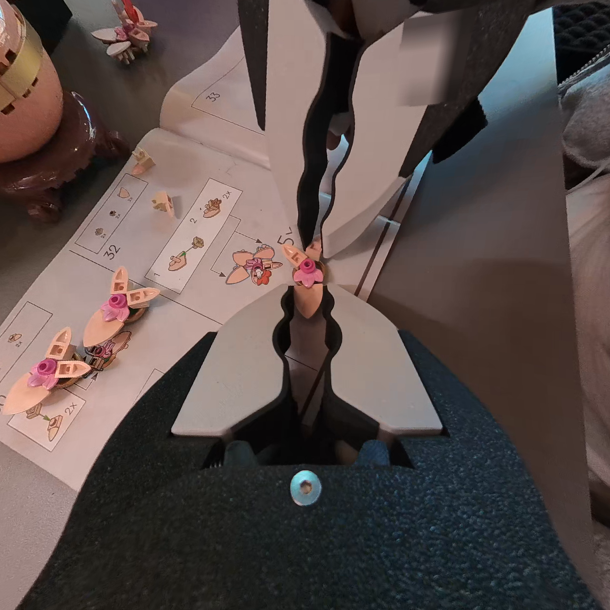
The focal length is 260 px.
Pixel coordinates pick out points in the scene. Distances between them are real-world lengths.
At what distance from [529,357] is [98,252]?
0.248 m

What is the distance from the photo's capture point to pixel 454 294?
0.482ft

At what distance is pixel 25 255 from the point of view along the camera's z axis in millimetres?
158

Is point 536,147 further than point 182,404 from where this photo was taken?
Yes

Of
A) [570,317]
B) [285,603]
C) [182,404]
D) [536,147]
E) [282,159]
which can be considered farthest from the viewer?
[536,147]

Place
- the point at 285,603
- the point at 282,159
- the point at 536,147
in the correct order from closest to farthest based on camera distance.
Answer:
the point at 285,603
the point at 282,159
the point at 536,147

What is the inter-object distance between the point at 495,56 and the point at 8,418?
9.66 inches

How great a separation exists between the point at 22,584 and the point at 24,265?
0.157m

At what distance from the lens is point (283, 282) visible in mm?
151

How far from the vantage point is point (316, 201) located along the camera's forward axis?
131 mm

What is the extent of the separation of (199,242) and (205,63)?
148 mm

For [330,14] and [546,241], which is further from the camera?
[546,241]

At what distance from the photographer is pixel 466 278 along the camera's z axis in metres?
0.149

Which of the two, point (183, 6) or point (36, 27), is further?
point (183, 6)

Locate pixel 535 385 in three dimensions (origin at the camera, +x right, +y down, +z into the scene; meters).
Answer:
(0.116, 0.041, 0.133)

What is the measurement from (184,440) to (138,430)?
1.2cm

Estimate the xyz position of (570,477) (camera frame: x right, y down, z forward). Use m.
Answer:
(0.123, 0.080, 0.122)

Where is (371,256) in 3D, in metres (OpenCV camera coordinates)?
(0.039, -0.028, 0.153)

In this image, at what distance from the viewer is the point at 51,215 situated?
6.25 inches

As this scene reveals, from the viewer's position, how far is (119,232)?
0.529 ft

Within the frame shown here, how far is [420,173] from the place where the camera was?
0.167 m

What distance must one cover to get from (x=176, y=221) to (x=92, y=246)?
51mm

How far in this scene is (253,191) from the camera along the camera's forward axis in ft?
0.545
